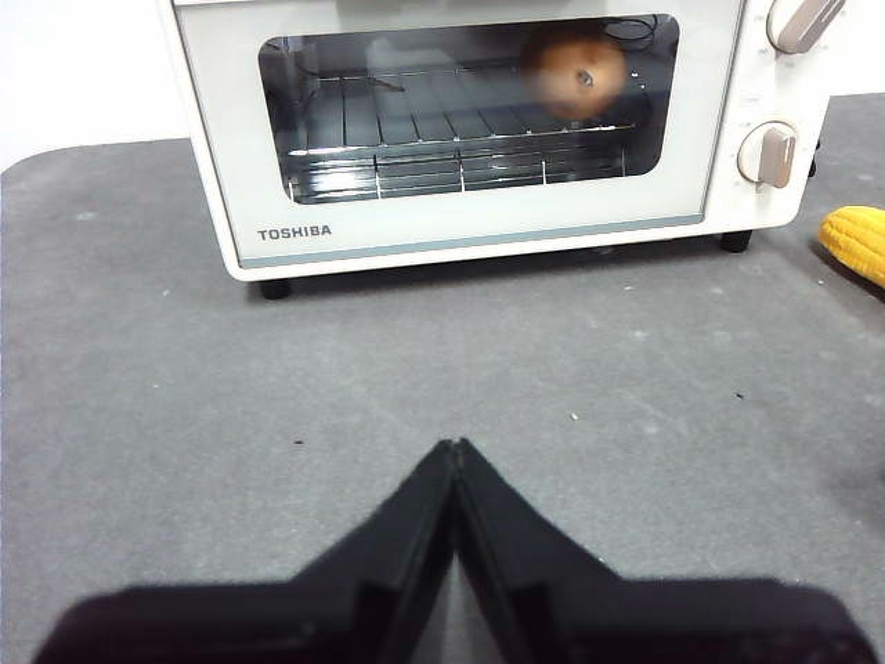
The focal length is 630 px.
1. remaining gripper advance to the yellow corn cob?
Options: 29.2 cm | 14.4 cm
29.2 cm
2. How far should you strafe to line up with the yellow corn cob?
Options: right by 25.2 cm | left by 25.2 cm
right by 25.2 cm
